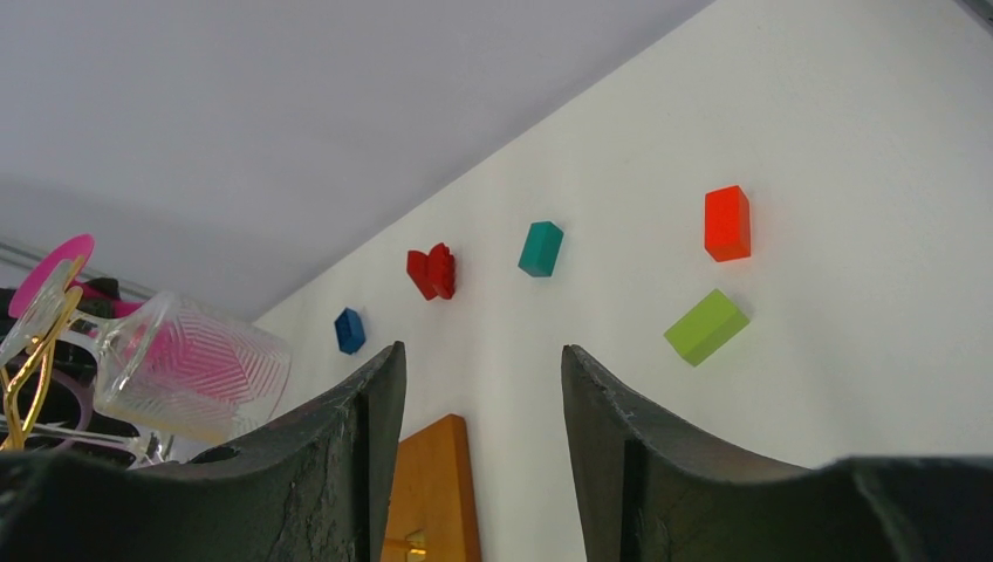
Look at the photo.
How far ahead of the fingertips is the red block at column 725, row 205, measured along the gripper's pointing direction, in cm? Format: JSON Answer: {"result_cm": 20.7}
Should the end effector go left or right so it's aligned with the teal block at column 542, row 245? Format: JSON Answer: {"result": "right"}
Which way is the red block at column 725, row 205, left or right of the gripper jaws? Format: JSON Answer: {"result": "right"}
